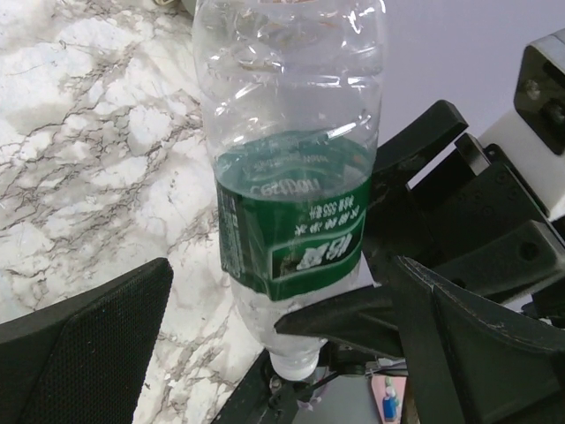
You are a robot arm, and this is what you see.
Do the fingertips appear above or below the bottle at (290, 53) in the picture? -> Below.
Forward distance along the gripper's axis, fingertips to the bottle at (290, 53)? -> Approx. 4.0 centimeters.
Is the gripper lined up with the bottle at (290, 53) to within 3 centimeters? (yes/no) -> No.
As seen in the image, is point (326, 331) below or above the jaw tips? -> Below.
